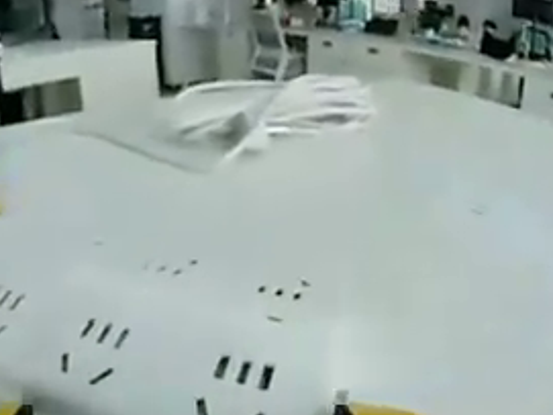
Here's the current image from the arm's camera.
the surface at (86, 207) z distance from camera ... 28 cm
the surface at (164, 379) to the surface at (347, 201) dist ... 22 cm
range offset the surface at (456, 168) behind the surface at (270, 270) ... 17 cm
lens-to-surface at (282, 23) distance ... 382 cm
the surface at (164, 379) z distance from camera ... 11 cm
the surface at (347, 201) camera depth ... 31 cm
